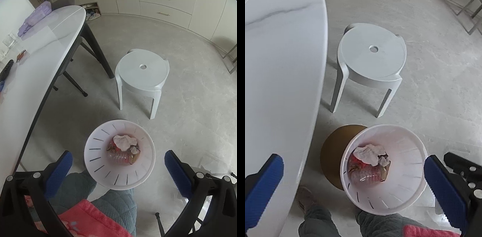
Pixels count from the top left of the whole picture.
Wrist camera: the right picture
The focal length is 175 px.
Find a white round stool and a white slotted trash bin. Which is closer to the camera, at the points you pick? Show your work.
White round stool: at (372, 61), depth ≈ 63.7 cm
White slotted trash bin: at (409, 169), depth ≈ 53.4 cm
Comparison: 53.4 < 63.7
Answer: white slotted trash bin
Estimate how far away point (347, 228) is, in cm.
82.4
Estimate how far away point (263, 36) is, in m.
0.260
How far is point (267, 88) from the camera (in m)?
0.236
